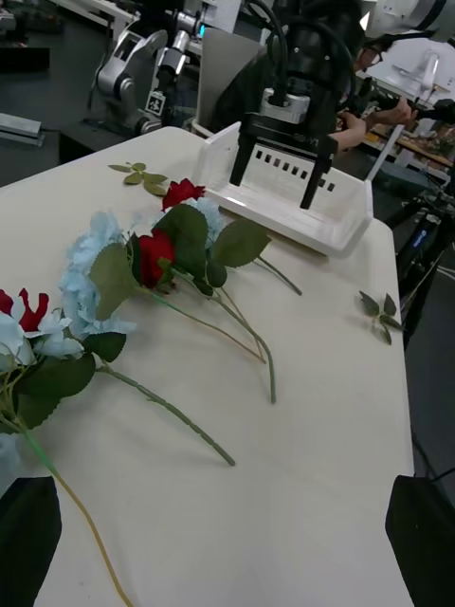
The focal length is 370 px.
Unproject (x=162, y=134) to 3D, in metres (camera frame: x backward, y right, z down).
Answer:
(-1.019, -0.173, -0.468)

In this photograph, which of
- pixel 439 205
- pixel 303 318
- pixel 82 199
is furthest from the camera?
pixel 439 205

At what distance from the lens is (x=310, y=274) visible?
2.347 ft

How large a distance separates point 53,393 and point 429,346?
2.181 meters

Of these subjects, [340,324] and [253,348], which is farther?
[340,324]

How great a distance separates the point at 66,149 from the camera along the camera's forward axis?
2168mm

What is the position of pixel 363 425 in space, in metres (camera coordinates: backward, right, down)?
(-0.477, 0.178, 0.157)

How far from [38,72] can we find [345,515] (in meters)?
4.070

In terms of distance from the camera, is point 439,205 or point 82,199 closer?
point 82,199

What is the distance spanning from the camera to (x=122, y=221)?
25.47 inches

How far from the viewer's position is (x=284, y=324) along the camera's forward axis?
0.577 meters

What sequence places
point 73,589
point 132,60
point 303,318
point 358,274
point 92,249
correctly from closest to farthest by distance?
point 73,589 → point 92,249 → point 303,318 → point 358,274 → point 132,60

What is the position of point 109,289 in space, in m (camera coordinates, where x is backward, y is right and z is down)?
(-0.380, -0.118, -0.014)

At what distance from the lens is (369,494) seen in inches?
15.96

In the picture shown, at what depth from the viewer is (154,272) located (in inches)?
20.01

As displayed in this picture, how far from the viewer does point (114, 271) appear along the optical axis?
38.9 cm

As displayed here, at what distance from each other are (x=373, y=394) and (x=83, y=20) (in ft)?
20.825

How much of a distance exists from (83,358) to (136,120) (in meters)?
2.231

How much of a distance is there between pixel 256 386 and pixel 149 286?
200 millimetres

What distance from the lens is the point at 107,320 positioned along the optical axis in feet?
1.331

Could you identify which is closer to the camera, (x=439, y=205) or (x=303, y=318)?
(x=303, y=318)

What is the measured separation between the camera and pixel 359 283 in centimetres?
75.3

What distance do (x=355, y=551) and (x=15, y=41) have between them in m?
4.220
